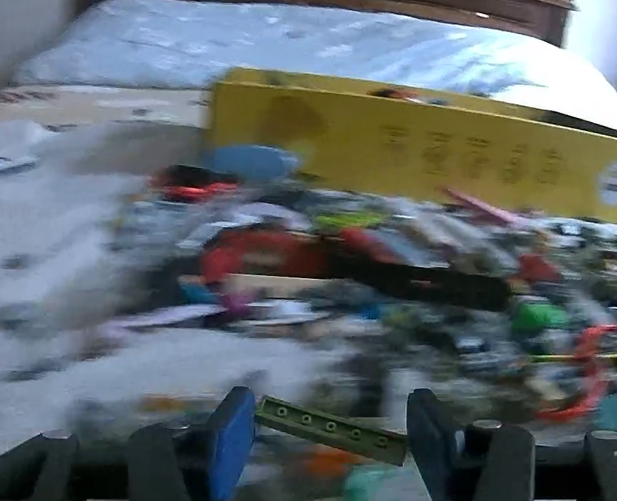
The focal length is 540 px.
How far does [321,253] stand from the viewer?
299mm

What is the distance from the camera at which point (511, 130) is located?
0.477 m

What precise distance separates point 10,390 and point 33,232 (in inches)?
6.72

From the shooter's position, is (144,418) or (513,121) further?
(513,121)

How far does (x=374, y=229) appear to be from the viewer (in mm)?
365

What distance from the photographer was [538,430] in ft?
0.659

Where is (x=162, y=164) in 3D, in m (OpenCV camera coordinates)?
(-0.146, -0.086, 0.526)

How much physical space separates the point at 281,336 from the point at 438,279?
9.2 centimetres

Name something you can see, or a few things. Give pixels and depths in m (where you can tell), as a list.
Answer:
- long yellow box [439,153]: 0.483 m
- short olive-green perforated beam [330,425]

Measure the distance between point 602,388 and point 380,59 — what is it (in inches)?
57.26

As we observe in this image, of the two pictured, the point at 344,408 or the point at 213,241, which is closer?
the point at 344,408

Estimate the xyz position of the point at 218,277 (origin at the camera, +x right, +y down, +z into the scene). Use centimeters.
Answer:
(-4.6, 1.3, 27.8)

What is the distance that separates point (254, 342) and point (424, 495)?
10.4 centimetres

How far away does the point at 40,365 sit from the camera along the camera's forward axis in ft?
0.644

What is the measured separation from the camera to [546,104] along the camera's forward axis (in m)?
1.364

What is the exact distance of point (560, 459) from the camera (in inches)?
3.59

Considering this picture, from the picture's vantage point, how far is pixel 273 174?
456 mm

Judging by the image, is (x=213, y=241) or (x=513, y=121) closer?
(x=213, y=241)
